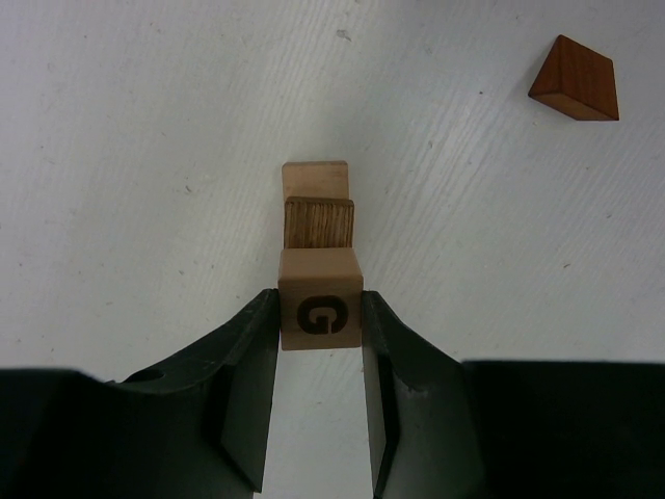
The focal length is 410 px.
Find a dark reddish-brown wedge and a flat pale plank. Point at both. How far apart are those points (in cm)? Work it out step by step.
Dark reddish-brown wedge: pixel (575, 90), depth ≈ 17.4 cm
Flat pale plank: pixel (315, 179), depth ≈ 17.7 cm
Gap in the image plane ≈ 11.9 cm
Depth gap = 17.7 − 17.4 = 0.3 cm
Straight-line distance = √(gap in the image plane² + depth gap²) = √(11.9² + 0.3²) = 11.9 cm
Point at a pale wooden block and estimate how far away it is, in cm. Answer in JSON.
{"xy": [321, 311], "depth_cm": 14.7}
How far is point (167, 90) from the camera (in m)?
0.18
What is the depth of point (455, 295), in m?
0.22
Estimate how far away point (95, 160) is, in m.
0.19
